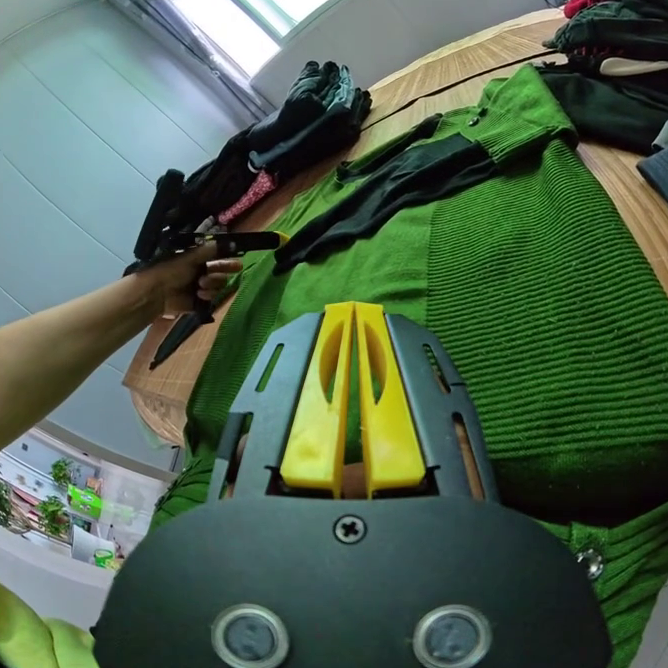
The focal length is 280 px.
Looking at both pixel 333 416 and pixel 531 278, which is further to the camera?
pixel 531 278

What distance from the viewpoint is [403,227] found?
318mm

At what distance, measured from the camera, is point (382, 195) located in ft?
1.23

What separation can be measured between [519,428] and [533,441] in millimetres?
13

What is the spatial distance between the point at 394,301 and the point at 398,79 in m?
1.43

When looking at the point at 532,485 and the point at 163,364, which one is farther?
the point at 163,364

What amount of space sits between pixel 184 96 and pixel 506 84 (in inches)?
121.56

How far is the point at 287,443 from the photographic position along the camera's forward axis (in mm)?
70

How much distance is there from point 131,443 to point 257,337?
1902 mm

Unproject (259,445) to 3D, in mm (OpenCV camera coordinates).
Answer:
(-20, 29, 69)

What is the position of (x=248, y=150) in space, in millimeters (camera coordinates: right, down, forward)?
(-322, -654, 848)

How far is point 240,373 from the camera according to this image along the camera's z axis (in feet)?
1.30

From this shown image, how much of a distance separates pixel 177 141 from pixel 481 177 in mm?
2735

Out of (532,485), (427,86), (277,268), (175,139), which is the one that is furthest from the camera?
(175,139)

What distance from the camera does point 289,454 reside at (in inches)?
2.66

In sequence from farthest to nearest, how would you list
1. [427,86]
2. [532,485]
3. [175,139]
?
1. [175,139]
2. [427,86]
3. [532,485]

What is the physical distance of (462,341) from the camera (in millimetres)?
203

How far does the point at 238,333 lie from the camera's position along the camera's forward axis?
0.47m

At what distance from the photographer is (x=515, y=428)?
14.5 centimetres

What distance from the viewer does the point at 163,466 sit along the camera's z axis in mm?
1720

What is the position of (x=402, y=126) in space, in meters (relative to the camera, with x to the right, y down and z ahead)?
(0.162, -0.513, 0.556)

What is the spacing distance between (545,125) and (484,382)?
319 mm

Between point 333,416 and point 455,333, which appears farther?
point 455,333
